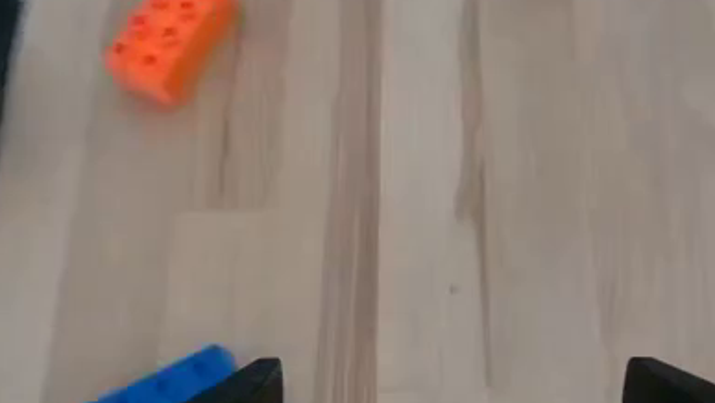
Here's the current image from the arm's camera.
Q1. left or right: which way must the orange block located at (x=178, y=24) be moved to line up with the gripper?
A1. Right

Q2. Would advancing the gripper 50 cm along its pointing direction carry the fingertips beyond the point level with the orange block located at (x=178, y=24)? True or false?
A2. True

